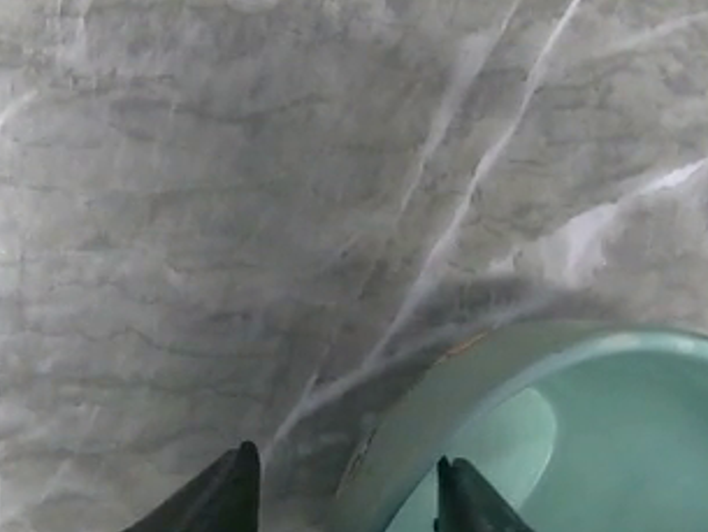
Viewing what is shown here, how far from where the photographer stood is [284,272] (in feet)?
0.561

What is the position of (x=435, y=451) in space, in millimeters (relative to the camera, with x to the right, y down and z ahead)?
(11, 25, 119)

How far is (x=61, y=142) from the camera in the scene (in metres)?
0.155

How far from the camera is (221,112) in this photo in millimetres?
161

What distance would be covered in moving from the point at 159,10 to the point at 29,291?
5.2cm

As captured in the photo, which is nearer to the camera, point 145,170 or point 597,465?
point 145,170

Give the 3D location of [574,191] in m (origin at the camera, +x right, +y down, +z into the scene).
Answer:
(0.044, -0.015, 0.183)

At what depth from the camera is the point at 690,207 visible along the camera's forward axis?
0.191 metres

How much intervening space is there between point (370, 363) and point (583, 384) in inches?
1.66

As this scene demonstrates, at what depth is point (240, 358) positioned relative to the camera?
0.173 meters

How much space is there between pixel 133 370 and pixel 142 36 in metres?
0.059

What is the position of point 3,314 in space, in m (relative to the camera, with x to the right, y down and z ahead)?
(-0.061, 0.009, 0.160)

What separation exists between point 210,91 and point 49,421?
6.6 cm

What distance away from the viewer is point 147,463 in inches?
6.83

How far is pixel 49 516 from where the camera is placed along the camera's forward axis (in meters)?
0.171

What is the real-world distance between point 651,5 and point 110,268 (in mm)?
112

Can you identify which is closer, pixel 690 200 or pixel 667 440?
pixel 667 440

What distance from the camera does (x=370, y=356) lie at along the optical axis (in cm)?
18.0

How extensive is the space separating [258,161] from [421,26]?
3.7 cm

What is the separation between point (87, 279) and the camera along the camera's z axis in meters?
0.162

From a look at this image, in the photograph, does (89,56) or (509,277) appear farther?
(509,277)
